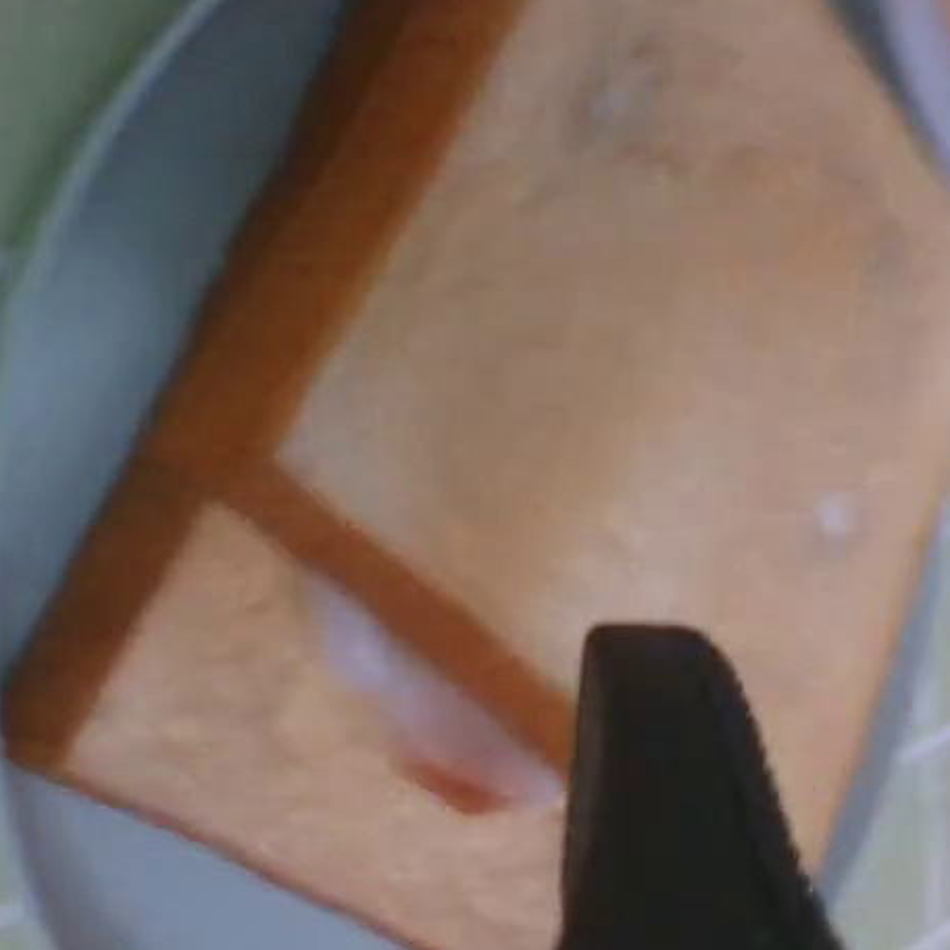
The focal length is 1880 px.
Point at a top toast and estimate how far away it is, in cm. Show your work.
Position in the image: (655, 236)
Edge pixels: (450, 680), (850, 41)
Span in the image = √((850 - 450)² + (680 - 41)²) = 754 px
Real span ≈ 9.9 cm
Distance from the camera = focal length · real span / span in the image = 1880 · 9.9 / 754 = 24.7 cm
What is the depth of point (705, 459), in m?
0.233
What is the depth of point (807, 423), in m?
0.246
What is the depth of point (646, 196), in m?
0.223
